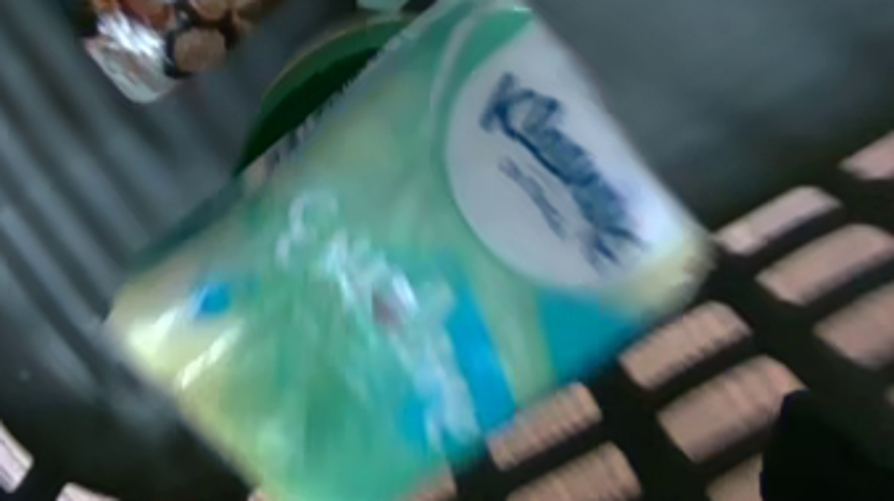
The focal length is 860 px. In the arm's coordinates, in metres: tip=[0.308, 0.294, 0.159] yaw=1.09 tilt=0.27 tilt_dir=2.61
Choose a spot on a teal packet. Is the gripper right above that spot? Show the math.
Teal packet: pixel (441, 251)
Where the gripper would land: (339, 339)
Offset right in the picture ≈ 0.014 m
Offset up in the picture ≈ 0.013 m
Picture right, in the arm's axes = (cos(yaw), sin(yaw)) = (cos(1.09), sin(1.09)) = (0.462, 0.887)
Picture up, in the arm's axes = (-sin(yaw), cos(yaw)) = (-0.887, 0.462)
Move = offset right · picture right + offset up · picture up = 0.014 · (0.462, 0.887) + 0.013 · (-0.887, 0.462) = (-0.005, 0.018) m
Goal = tip + move = (0.308, 0.294) + (-0.005, 0.018) = (0.303, 0.312) m
Distance to move = √((-0.005)² + 0.018²) = 0.019 m
Lined up (within 0.02 m)? 0.019 < 0.02, so yes
